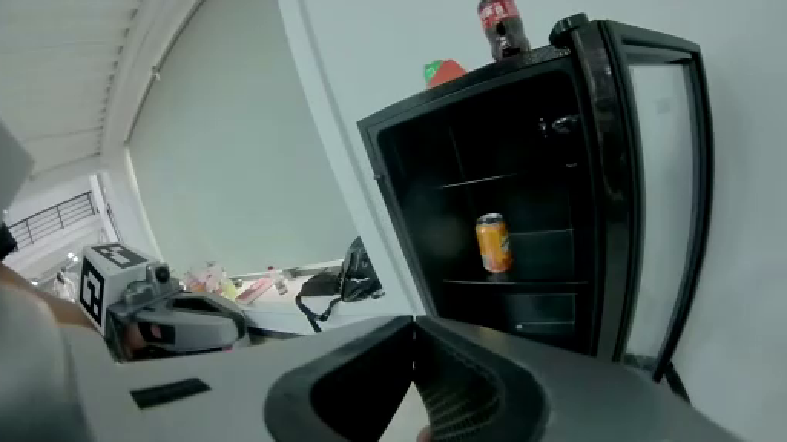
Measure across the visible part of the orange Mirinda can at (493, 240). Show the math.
Actual span ≈ 12.8 cm
Opposite edges: (488, 213), (500, 272)
Span in the image = √((500 − 488)² + (272 − 213)²) = 60 px
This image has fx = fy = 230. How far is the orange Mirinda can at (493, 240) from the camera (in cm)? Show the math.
Depth = focal length × actual span / span in the image = 230 × 12.8 / 60 = 49.1 cm
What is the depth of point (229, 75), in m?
1.04
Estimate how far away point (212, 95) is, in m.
1.13
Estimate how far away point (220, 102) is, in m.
1.12
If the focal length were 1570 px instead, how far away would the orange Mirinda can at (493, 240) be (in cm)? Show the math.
Depth = focal length × actual span / span in the image = 1570 × 12.8 / 60 = 334.9 cm
